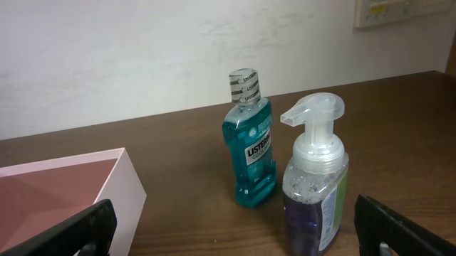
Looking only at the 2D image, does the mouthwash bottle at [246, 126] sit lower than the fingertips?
No.
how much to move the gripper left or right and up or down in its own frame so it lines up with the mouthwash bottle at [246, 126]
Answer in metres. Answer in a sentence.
Move the gripper 0.021 m to the right and 0.033 m down.
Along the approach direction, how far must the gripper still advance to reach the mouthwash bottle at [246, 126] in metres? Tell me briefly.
Something like 0.157 m.
